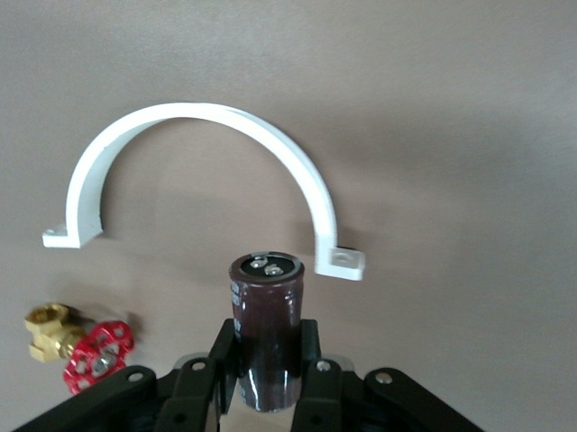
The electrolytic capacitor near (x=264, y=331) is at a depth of 135 mm.
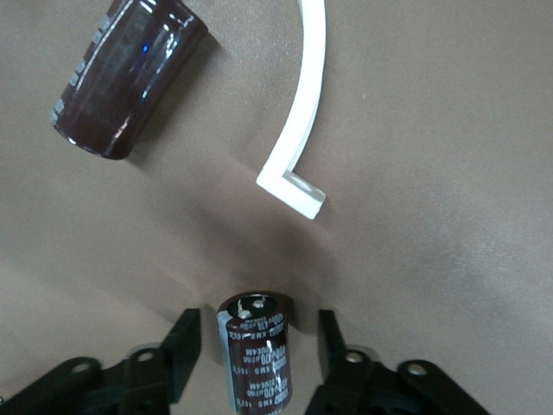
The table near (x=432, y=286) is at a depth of 153 mm.
